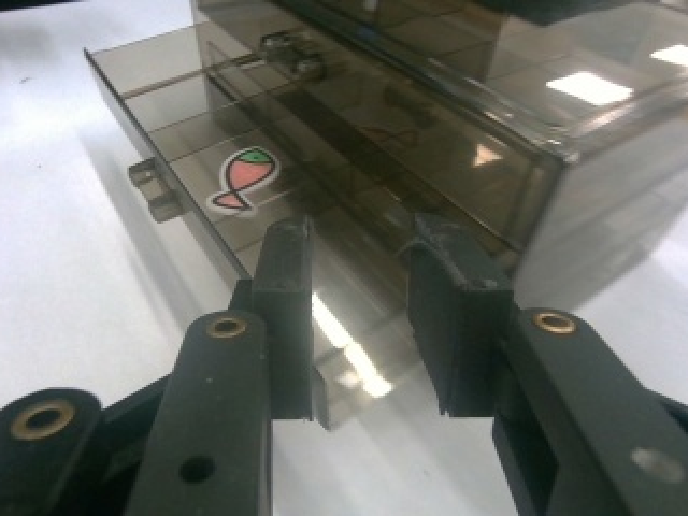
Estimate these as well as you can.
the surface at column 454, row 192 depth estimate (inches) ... 5.7
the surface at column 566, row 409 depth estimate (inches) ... 2.3
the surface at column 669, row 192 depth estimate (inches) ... 7.1
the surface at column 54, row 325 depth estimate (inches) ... 7.6
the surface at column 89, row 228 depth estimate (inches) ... 9.2
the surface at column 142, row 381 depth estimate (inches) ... 7.0
